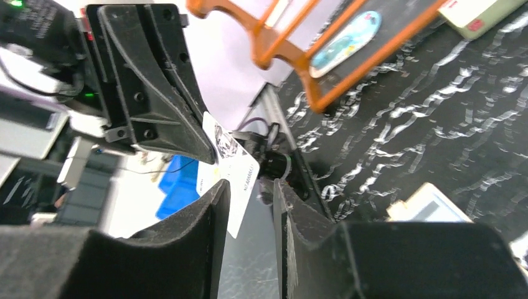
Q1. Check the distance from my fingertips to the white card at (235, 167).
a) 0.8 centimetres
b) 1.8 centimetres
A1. b

